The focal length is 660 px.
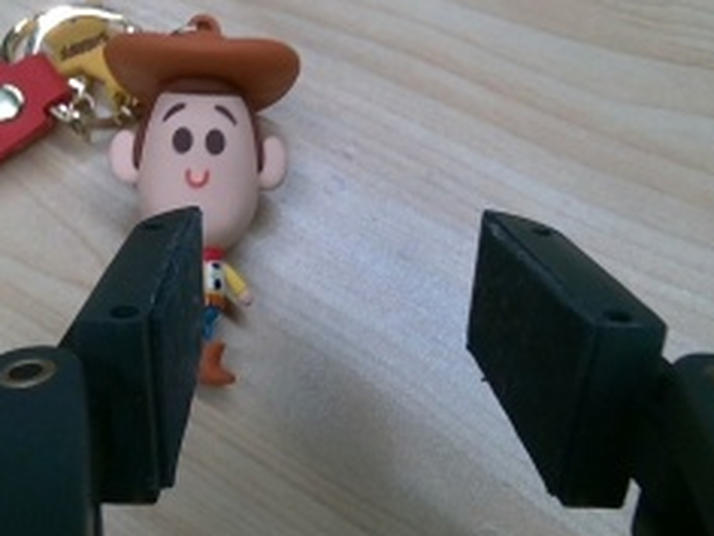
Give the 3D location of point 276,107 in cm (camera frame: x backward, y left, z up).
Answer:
(-15.7, 2.0, 3.9)

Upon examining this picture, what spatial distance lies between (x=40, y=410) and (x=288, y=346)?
0.260ft

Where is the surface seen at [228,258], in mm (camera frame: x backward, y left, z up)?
(-142, 28, 2)

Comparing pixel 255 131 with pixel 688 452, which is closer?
pixel 688 452

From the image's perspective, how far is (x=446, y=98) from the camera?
16.7 cm

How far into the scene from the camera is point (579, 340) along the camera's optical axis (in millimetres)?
76

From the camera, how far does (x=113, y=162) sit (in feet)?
0.424

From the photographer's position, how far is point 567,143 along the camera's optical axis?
168mm

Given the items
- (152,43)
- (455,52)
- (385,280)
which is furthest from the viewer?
(455,52)

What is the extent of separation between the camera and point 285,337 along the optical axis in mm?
138

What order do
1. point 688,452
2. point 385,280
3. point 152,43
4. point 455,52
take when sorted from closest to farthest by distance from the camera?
1. point 688,452
2. point 152,43
3. point 385,280
4. point 455,52

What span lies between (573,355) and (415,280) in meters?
0.072

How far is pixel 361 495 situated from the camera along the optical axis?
130 mm

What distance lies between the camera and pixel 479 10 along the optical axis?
0.179m

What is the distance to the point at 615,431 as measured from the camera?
0.079 metres

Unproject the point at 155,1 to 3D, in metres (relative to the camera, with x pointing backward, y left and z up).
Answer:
(-0.163, 0.052, 0.069)

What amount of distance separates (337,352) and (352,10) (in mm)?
92

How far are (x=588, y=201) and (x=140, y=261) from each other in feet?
0.383

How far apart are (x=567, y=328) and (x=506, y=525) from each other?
0.228ft

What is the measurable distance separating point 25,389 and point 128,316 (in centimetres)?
1.4

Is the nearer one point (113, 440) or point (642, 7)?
point (113, 440)

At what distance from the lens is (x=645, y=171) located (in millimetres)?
169

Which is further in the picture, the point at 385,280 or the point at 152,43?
the point at 385,280
